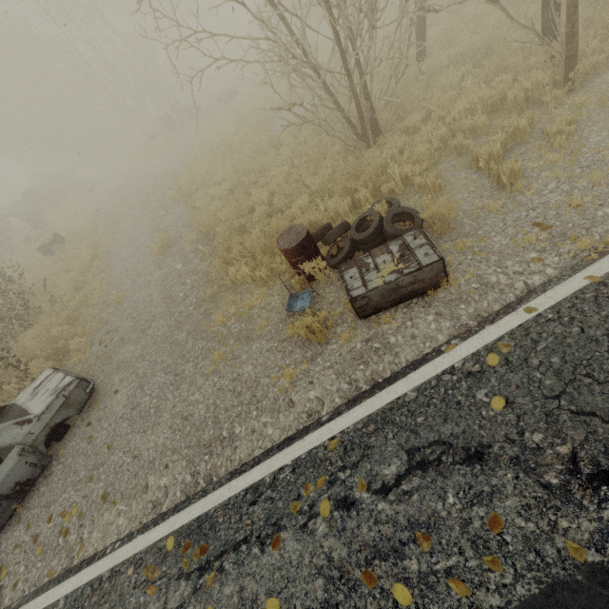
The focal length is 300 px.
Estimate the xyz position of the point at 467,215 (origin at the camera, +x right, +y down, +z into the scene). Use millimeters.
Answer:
(2558, -1395, 4773)

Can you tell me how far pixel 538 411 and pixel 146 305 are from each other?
8443mm

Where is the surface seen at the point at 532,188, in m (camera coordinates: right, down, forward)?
(3.38, -1.72, 4.52)

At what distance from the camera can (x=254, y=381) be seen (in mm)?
4703

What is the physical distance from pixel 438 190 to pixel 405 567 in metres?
5.16

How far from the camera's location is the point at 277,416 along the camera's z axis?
4.13 m

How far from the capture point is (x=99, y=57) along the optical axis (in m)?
20.6

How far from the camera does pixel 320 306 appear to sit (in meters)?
5.02

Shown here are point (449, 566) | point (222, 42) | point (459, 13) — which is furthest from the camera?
point (222, 42)

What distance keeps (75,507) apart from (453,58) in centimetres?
1248

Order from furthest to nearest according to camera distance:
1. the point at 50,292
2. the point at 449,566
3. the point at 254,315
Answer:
the point at 50,292, the point at 254,315, the point at 449,566

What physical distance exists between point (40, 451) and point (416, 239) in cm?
746

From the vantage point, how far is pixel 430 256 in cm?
395

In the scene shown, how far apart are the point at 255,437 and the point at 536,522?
2.99 metres

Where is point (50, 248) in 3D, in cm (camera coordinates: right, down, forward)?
(-1255, -276, 1507)

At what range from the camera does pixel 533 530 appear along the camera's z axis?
7.54 feet

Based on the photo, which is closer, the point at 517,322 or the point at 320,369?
the point at 517,322

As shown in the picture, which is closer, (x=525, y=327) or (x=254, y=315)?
(x=525, y=327)

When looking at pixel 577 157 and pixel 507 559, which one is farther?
pixel 577 157

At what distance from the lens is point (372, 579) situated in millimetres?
2535

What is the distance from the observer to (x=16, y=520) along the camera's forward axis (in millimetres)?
5211

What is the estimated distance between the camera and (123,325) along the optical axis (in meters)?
8.11
